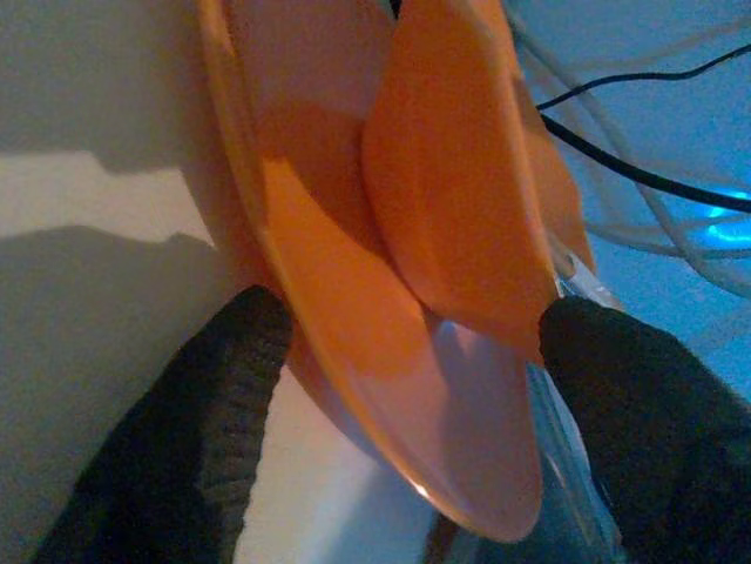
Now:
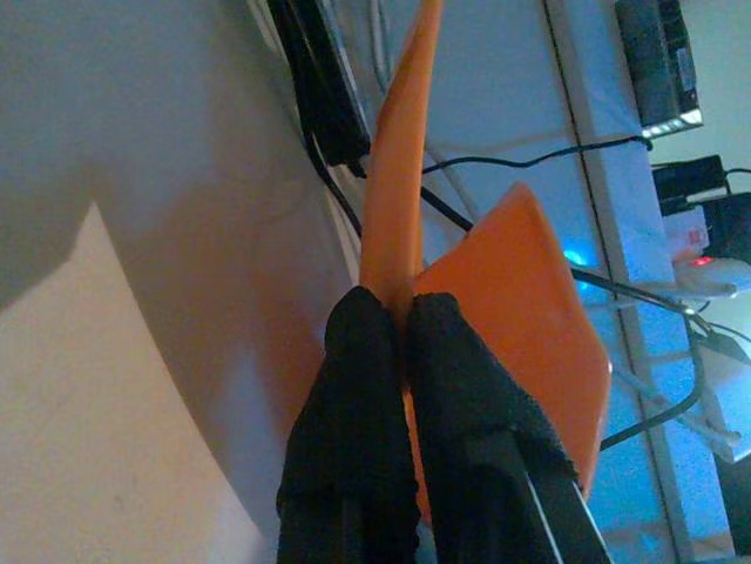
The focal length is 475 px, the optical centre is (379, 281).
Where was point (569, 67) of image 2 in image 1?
out of view
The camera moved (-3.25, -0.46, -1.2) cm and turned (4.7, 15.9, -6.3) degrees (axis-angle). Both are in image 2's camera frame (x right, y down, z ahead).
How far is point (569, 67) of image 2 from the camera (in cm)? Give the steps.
Same point in image 1: out of view, so can't triangulate
Estimated depth ≈ 48.0 cm
